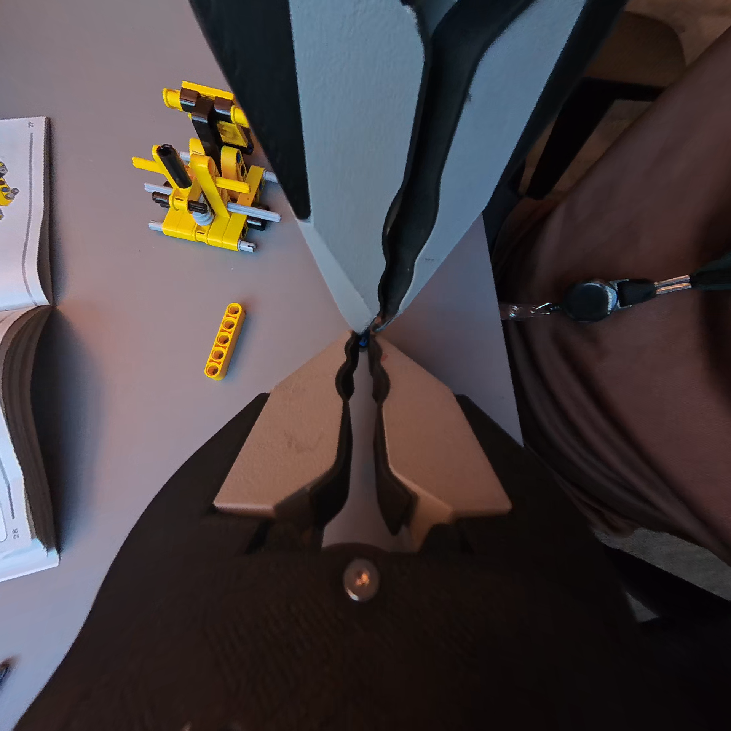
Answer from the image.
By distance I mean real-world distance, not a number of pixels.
Can you estimate how far point <580, 450> is from point <700, 361>? 101 millimeters
Taking depth into account, what's the distance between point <252, 229> and point <444, 462>? 166 millimeters
Measure how far point <665, 431> and point <302, 637> are from each other. 237 millimeters
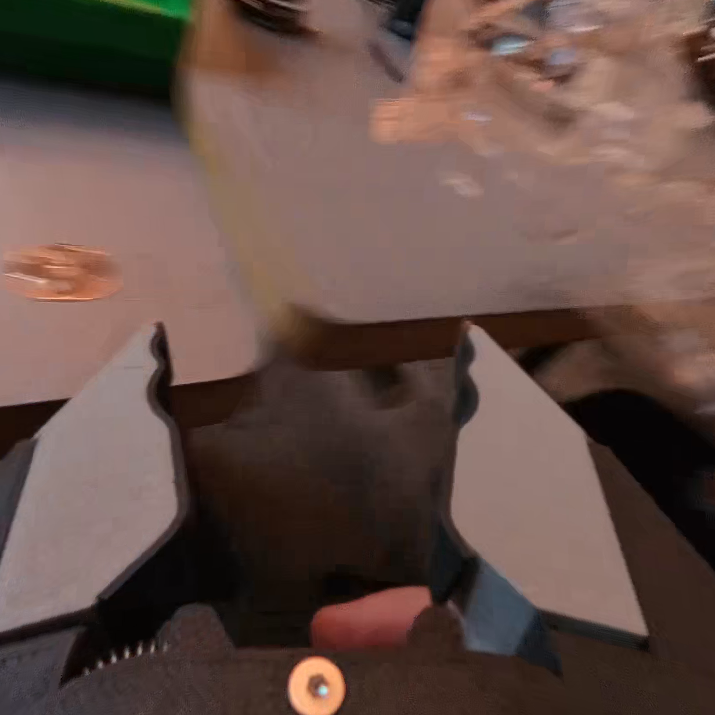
Can you estimate how far point <9, 62> is from point <627, 530>? 364 millimeters
Taking depth into account, what's the distance between point <418, 344> and point <42, 116>? 234 millimeters
Measure how far point <672, 249> and point <505, 98> are from each other. 190 millimeters
